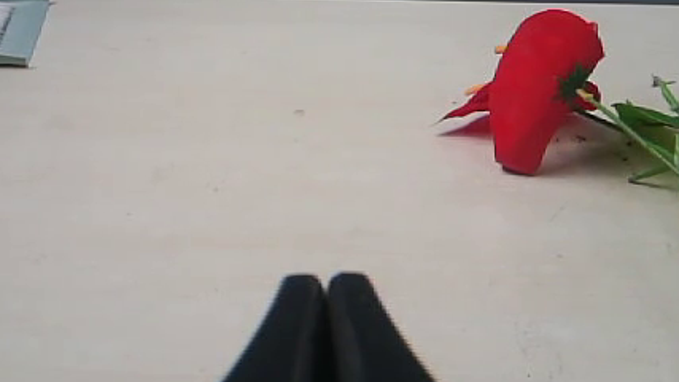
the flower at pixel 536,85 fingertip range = 331 mm.
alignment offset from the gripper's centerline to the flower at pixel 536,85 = Right 118 mm and down 56 mm.
